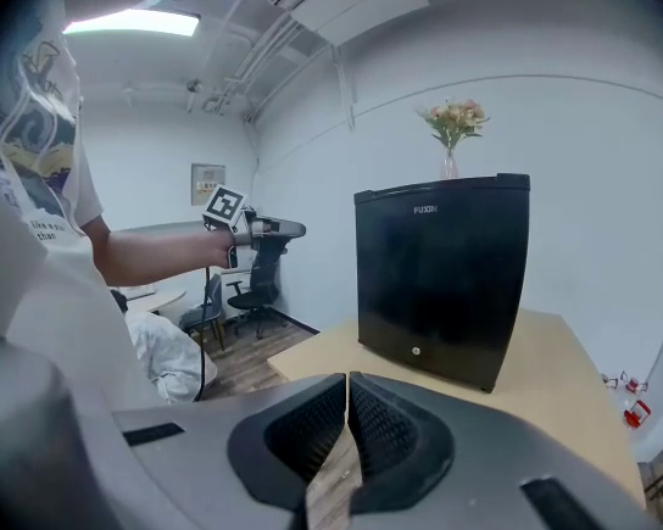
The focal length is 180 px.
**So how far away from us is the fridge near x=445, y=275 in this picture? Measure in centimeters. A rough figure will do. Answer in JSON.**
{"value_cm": 35}

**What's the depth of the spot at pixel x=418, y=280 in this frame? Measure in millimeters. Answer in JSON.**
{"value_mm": 394}

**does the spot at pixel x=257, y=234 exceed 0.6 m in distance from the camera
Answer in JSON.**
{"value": false}

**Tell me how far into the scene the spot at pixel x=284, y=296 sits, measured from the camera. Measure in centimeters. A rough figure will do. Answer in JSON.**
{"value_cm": 247}

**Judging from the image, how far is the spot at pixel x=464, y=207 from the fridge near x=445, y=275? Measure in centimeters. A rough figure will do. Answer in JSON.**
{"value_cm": 15}

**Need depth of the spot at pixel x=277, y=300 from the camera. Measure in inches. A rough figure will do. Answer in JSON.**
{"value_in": 103}

